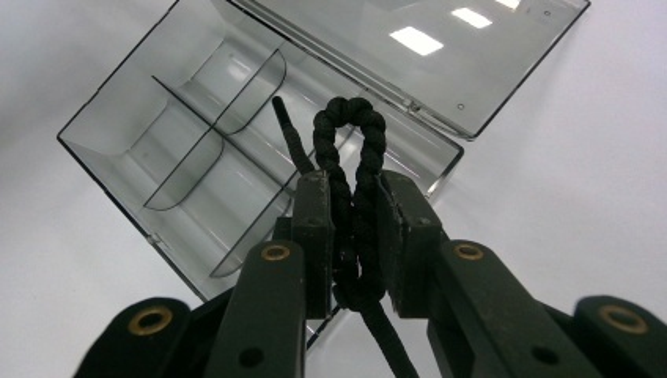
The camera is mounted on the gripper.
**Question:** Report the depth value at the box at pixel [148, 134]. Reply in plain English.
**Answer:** Close to 23.2 cm.

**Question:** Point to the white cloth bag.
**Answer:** I can't tell, because I don't see any white cloth bag.

